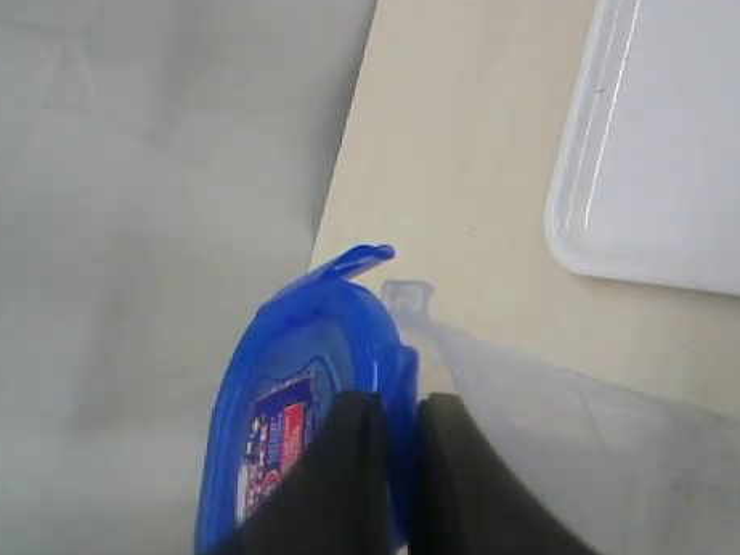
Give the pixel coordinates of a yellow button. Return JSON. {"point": null}
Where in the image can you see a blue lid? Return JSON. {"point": [284, 395]}
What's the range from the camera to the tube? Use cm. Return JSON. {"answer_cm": null}
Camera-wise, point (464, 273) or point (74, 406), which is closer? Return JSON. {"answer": "point (464, 273)"}
